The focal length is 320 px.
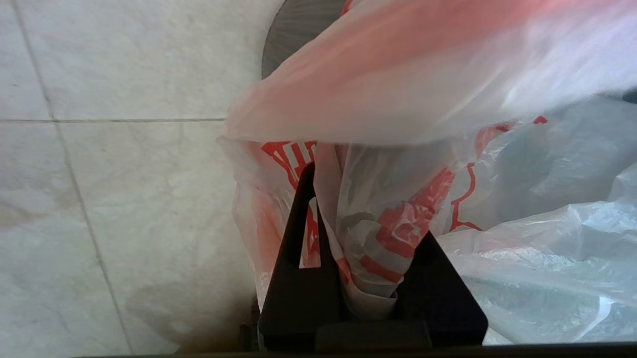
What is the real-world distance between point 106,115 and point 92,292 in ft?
0.79

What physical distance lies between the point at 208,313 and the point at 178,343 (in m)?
0.07

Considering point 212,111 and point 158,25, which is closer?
point 158,25

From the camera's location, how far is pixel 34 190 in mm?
343

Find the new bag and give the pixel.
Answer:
(378, 234)

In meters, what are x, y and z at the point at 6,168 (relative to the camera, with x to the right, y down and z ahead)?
(-0.319, -0.016, 0.328)

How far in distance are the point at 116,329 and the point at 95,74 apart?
0.35 metres

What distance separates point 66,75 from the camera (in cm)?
30.2

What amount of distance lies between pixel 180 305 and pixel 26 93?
307mm

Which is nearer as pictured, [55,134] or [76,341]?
[55,134]

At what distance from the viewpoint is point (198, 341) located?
48.8 cm

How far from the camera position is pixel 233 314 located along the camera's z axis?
0.48 meters

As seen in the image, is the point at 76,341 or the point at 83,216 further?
the point at 76,341

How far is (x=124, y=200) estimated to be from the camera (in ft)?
1.21

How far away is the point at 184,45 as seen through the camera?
314 mm

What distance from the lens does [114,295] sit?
42.3 cm

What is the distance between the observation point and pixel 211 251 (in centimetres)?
42.9

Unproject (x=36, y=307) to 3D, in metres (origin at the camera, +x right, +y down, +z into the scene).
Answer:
(-0.360, 0.157, 0.408)
